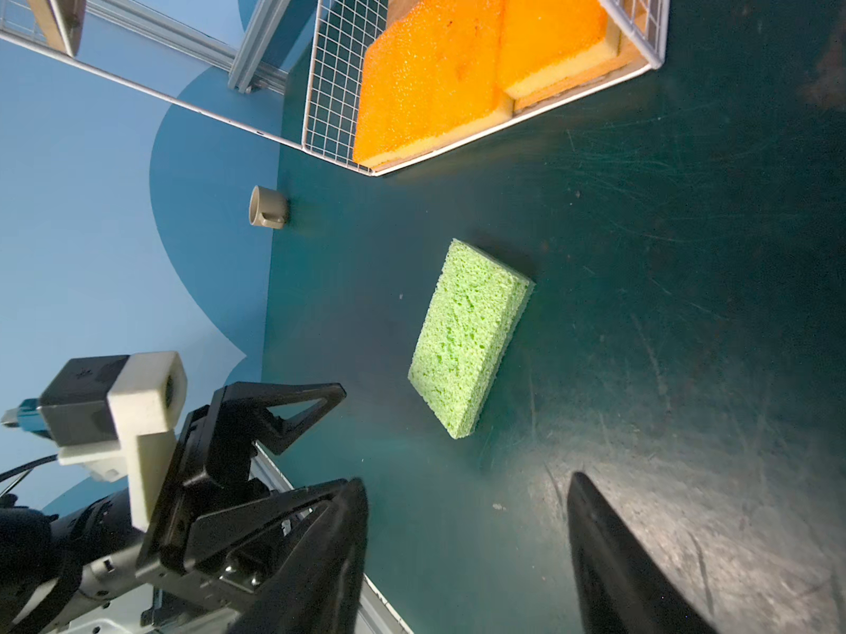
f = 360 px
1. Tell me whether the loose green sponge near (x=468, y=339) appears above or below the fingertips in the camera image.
Above.
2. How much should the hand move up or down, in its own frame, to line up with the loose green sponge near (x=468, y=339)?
52 mm down.
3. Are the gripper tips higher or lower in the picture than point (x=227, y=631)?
Higher.
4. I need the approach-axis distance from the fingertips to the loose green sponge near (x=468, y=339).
144 mm.
